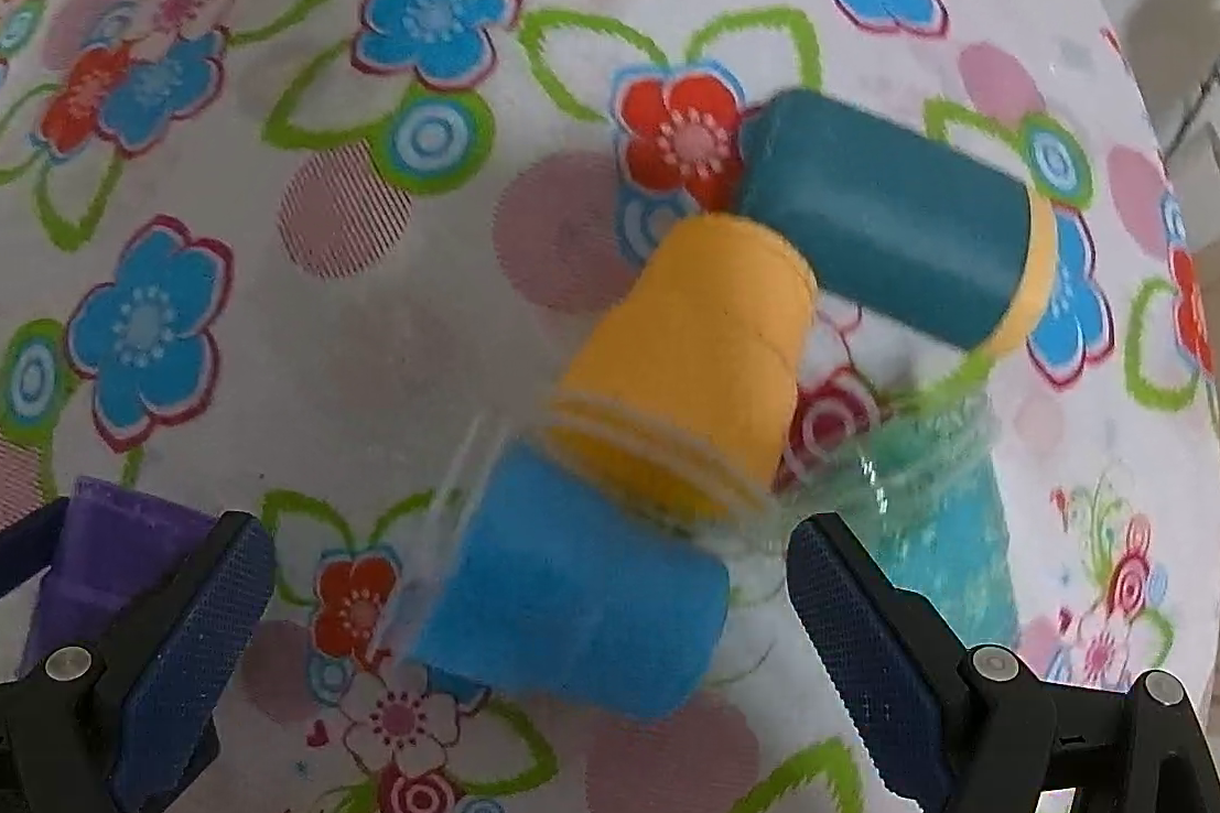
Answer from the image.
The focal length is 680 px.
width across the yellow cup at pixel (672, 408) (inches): 2.2
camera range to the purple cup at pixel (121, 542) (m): 0.169
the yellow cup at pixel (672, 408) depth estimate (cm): 15.4
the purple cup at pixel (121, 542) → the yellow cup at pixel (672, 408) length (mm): 161
